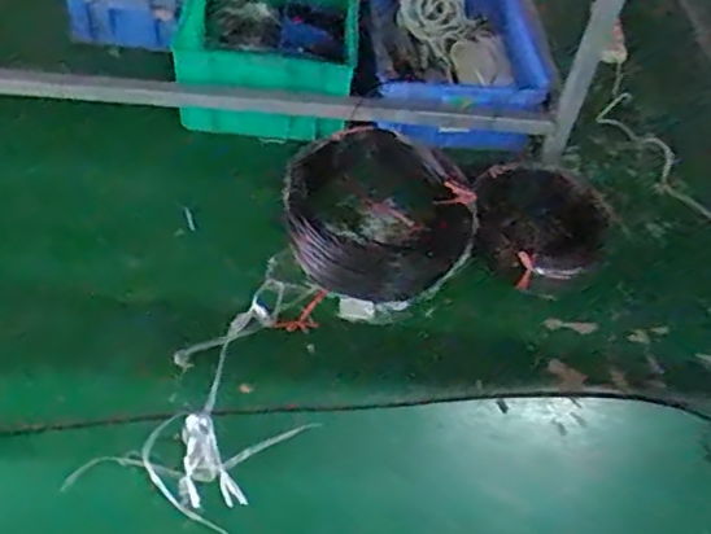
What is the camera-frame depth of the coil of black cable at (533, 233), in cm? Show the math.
Opposite edges: (478, 219), (612, 219)
Real span across the view ≈ 27.6 cm
Span in the image = 612 - 478 = 134 px
Focal length ≈ 740 px
Depth = focal length × real span / span in the image = 740 × 27.6 / 134 = 152.4 cm
